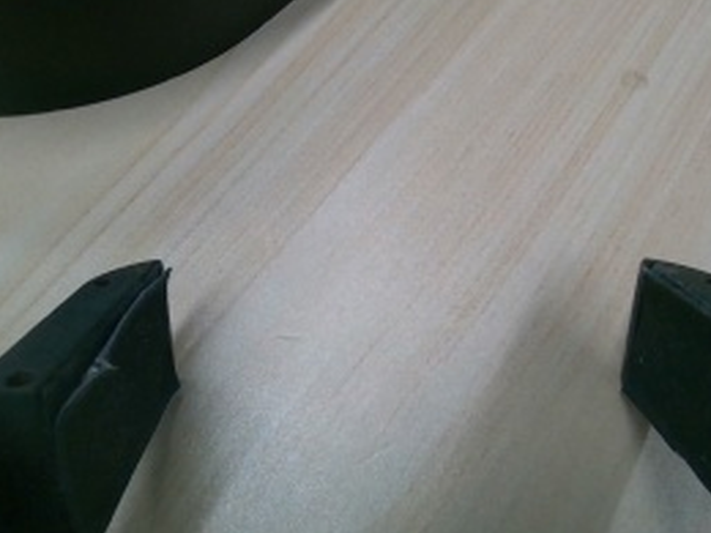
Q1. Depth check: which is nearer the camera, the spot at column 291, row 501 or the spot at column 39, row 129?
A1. The spot at column 291, row 501.

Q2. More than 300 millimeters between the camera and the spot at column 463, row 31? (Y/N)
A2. N.

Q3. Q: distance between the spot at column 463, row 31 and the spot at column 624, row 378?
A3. Roughly 90 millimeters.

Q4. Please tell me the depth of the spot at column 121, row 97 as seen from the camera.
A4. Roughly 133 millimeters.

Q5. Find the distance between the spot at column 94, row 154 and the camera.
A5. Roughly 125 millimeters.

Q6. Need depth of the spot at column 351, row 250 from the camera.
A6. Roughly 116 millimeters.

